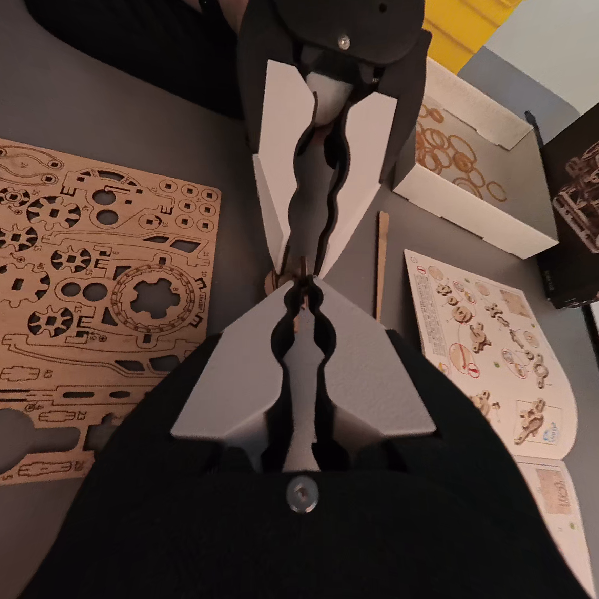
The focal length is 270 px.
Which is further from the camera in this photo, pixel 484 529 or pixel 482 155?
pixel 482 155

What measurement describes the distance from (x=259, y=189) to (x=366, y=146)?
0.06 meters

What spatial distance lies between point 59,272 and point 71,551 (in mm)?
136

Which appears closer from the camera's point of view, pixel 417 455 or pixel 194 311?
pixel 417 455

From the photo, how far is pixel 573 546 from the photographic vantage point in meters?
0.18

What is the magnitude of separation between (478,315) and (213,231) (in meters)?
0.21

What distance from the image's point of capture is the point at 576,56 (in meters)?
2.02

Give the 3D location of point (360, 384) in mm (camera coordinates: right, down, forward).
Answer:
(17, 24, 75)

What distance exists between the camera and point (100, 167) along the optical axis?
0.17 m

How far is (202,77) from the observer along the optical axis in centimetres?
20.5

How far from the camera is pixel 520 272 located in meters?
0.28

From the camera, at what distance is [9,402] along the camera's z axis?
11.7 centimetres

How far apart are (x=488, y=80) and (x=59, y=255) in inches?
23.84

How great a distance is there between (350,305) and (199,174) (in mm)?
150

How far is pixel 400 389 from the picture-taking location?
0.07m

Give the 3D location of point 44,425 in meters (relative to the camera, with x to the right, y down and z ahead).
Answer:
(-0.107, 0.053, 0.118)

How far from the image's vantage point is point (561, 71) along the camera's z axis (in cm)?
210.3

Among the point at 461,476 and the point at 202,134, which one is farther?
the point at 202,134

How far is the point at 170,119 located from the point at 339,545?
25.1 centimetres

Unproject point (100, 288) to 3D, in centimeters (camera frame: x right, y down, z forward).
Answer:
(-10.3, -0.6, 14.6)

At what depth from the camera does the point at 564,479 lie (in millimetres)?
196

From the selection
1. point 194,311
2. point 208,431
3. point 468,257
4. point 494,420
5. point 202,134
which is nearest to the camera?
point 208,431

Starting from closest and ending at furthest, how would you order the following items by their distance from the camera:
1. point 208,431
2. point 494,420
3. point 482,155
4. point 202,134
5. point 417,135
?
1. point 208,431
2. point 494,420
3. point 202,134
4. point 417,135
5. point 482,155
